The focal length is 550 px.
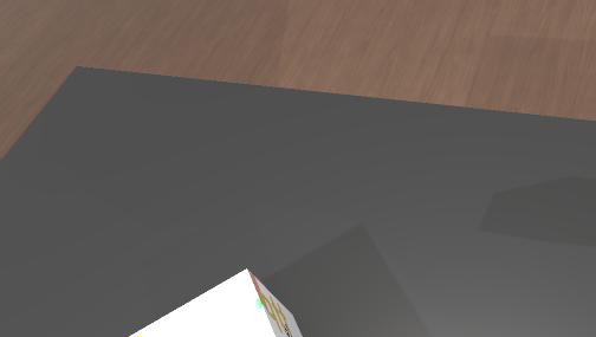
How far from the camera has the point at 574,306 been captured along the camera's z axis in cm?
17.0

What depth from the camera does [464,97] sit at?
4.037 ft

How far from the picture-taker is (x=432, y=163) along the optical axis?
0.738ft

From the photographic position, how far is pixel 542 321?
17.1 cm

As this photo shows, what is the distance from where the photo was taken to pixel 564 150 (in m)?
0.206

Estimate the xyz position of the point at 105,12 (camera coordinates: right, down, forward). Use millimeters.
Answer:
(-629, -517, 1992)

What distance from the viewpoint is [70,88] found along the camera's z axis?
349mm

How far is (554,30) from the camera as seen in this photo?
1.256 metres

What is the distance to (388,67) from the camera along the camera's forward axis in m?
1.373

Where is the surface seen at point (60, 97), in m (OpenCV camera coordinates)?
(-0.135, -0.040, 0.346)

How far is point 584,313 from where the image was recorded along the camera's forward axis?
167 mm
